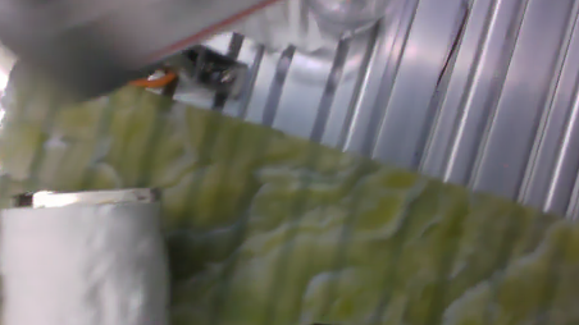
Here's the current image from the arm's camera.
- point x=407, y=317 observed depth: 447 millimeters.
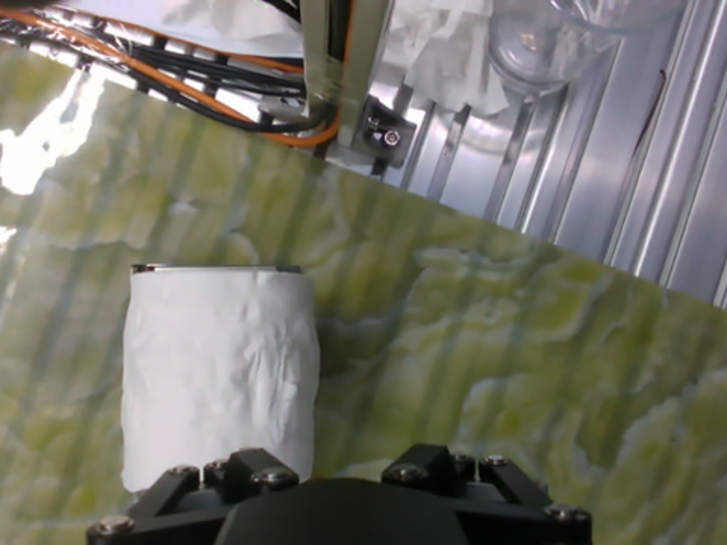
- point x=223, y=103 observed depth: 437 millimeters.
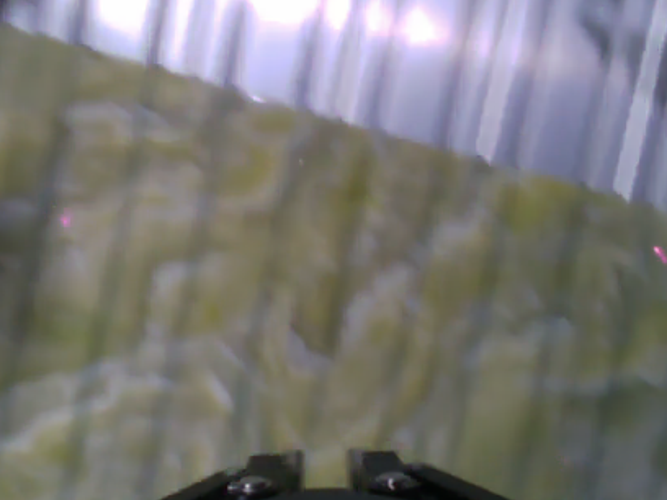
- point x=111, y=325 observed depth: 393 millimeters.
